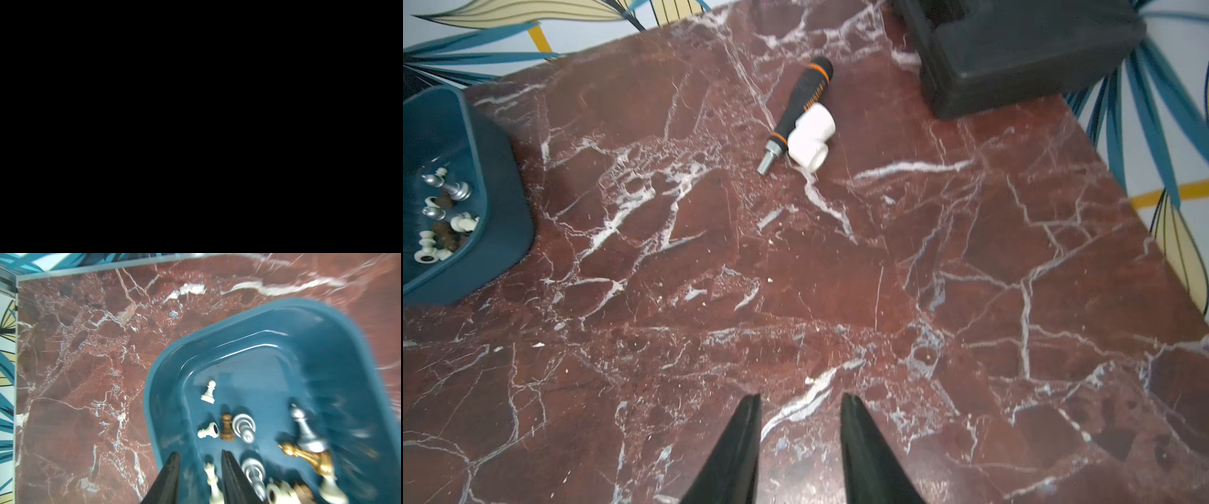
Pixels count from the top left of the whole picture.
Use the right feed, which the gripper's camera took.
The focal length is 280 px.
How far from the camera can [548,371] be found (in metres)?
0.305

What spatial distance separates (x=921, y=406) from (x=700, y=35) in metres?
0.526

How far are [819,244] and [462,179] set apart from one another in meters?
0.499

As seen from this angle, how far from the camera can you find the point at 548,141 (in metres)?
0.397

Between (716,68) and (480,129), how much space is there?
293 mm

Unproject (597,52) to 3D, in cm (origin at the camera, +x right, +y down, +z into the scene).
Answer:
(-30.8, -28.1, 43.6)

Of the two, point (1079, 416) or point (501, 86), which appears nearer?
point (1079, 416)

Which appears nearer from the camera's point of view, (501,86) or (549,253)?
(549,253)

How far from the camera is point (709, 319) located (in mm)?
301

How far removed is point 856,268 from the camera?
0.979 ft

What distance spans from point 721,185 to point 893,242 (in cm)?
21.0

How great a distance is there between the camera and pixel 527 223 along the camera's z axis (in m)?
0.340

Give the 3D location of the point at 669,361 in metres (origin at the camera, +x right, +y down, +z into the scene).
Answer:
(-0.134, 0.109, 0.294)

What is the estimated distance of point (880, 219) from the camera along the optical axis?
0.311m

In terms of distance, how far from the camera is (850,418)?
8.5cm

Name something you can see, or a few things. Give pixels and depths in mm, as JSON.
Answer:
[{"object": "white elbow fitting", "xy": [811, 137], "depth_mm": 312}, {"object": "flat black case", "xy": [1022, 48], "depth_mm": 273}, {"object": "box", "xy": [503, 197], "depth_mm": 322}]

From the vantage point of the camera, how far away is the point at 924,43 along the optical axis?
0.315 meters
